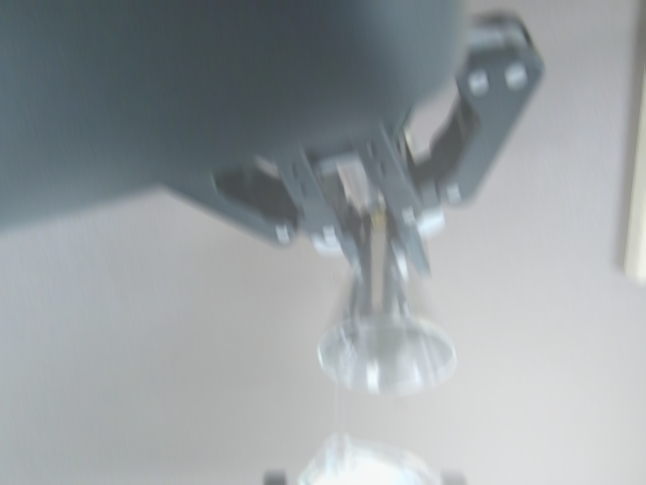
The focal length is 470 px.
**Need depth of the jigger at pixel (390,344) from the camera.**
Roughly 0.176 metres

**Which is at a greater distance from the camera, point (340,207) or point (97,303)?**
Point (97,303)

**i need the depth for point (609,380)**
Roughly 0.405 metres

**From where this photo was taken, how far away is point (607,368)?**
Roughly 0.400 metres

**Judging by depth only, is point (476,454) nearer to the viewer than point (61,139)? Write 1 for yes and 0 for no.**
0

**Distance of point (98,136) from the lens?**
Roughly 0.069 metres

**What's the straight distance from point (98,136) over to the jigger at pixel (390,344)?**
Roughly 0.133 metres

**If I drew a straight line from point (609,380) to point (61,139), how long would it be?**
Roughly 0.463 metres

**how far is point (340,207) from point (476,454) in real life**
Roughly 0.366 metres

